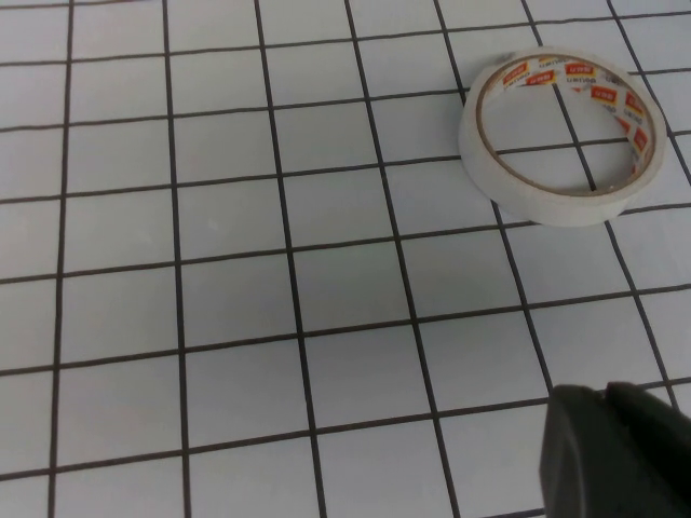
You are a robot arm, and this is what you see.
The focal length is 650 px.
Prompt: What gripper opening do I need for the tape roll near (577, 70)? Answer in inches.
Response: about 3.8 in

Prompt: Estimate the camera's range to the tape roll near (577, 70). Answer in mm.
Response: about 356 mm

